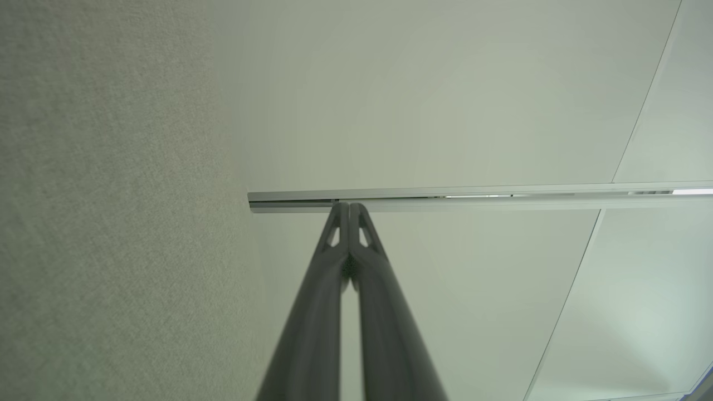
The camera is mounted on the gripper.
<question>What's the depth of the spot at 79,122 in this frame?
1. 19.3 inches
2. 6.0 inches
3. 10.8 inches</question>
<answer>2. 6.0 inches</answer>
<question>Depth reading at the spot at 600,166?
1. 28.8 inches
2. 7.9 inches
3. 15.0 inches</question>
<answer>1. 28.8 inches</answer>
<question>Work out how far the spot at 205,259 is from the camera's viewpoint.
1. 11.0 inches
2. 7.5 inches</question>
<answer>1. 11.0 inches</answer>
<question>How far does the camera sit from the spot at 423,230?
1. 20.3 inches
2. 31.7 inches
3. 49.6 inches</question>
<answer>2. 31.7 inches</answer>
